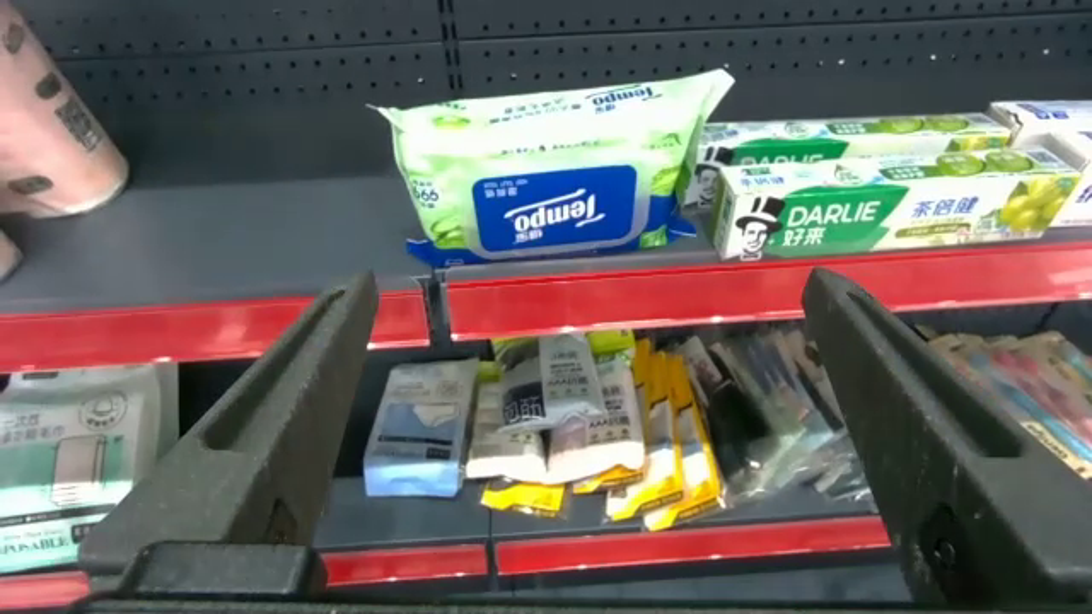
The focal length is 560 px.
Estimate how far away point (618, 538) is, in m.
0.747
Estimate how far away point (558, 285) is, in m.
0.380
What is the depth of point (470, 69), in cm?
55.6
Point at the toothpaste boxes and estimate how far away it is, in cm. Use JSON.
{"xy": [888, 195], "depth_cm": 34.8}
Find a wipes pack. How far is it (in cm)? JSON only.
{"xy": [546, 171], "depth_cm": 32.6}
